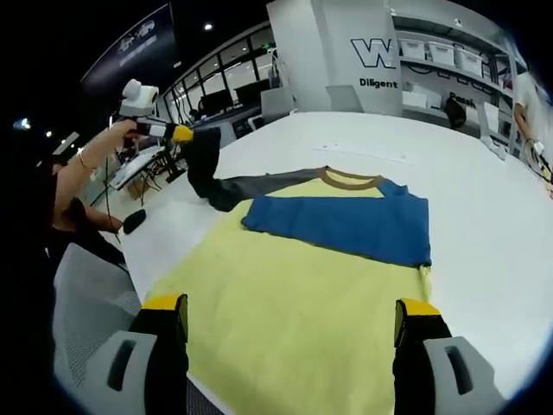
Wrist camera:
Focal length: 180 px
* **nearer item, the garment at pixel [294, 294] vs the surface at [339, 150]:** The garment at pixel [294, 294]
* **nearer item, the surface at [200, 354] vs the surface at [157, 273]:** The surface at [200, 354]
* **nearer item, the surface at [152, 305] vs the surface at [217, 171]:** The surface at [152, 305]
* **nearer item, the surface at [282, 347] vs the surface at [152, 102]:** The surface at [282, 347]
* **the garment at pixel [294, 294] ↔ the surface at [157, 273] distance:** 0.253 meters
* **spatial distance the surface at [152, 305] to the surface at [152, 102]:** 0.367 meters
